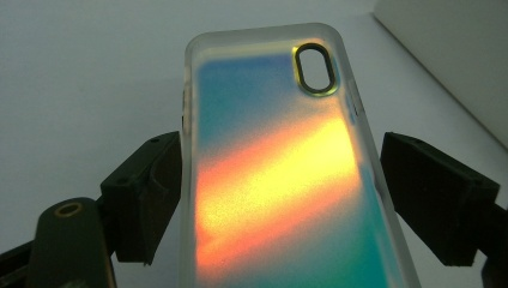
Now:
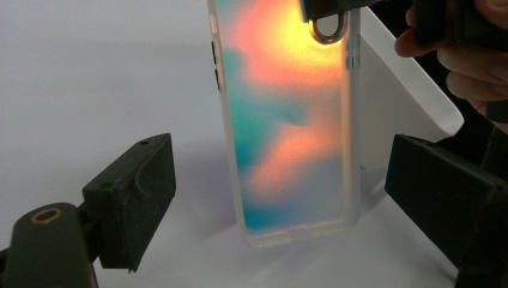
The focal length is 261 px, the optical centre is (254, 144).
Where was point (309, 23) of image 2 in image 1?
moved
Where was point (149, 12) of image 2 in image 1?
[281, 25]
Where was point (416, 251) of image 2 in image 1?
out of view
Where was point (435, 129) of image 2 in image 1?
out of view
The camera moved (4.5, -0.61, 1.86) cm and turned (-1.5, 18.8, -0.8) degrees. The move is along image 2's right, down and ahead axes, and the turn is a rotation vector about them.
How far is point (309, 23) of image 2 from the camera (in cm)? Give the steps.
Same point in image 1: it moved, so can't triangulate
Depth: about 12.5 cm
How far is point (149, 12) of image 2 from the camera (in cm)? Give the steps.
Same point in image 1: (281, 25)
Lens distortion: small
Without the rotation = (281, 25) rotated by (1.5, -18.8, 0.8) degrees = (196, 14)
Parallax in x = 196 - 149 = 47 px
Pixels from centre = 196 - 254 = -58 px
Depth = (focal length * move right - pixels from centre * move ahead) / parallax = (261 * 4.5 - (-58) * 1.86) / 47 = (1174.5 - (-107.88)) / 47 = 1282.38 / 47 = 27.3 cm
